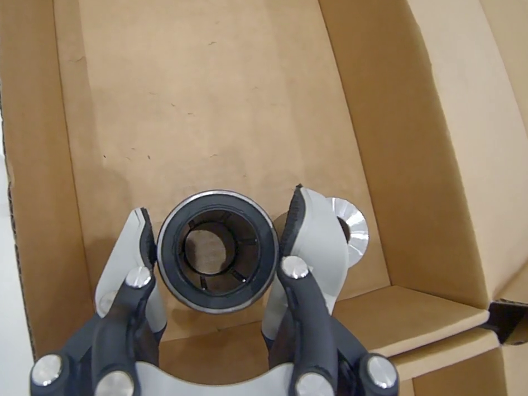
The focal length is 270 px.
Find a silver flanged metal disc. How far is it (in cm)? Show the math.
Position in the image: (354, 224)
Endpoints: (345, 200), (361, 257)
Apparent size = sqrt((361 - 345)^2 + (257 - 200)^2) = 59 px
Physical size ≈ 3.1 cm
Depth = focal length * physical size / apparent size = 270 * 3.1 / 59 = 14.2 cm
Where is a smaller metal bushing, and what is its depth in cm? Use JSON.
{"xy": [217, 244], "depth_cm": 17.3}
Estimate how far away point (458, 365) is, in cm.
14.7
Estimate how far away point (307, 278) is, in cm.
8.6
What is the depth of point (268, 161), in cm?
18.9
